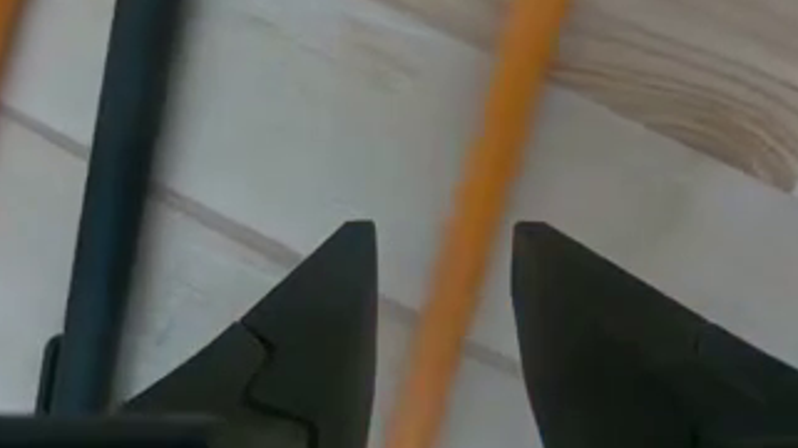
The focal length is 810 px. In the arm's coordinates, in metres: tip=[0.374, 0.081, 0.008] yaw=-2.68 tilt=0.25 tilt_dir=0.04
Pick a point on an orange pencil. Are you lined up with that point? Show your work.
Orange pencil: at (503, 133)
Where the gripper would land: (464, 206)
Error right in the picture: about 0.005 m
Error up in the picture: about 0.012 m
Picture right, in the arm's axes = (cos(yaw), sin(yaw)) = (cos(-2.68), sin(-2.68)) = (-0.895, -0.445)
Picture up, in the arm's axes = (-sin(yaw), cos(yaw)) = (0.445, -0.895)
Move = error right * picture right + error up * picture up = 0.005 * (-0.895, -0.445) + 0.012 * (0.445, -0.895) = (0.001, -0.013) m
New position = tip + move = (0.374, 0.081) + (0.001, -0.013) = (0.375, 0.068) m
Distance to move = sqrt(0.001^2 + (-0.013)^2) = 0.013 m
Lined up (within 0.02 m)? 0.013 < 0.02, so yes
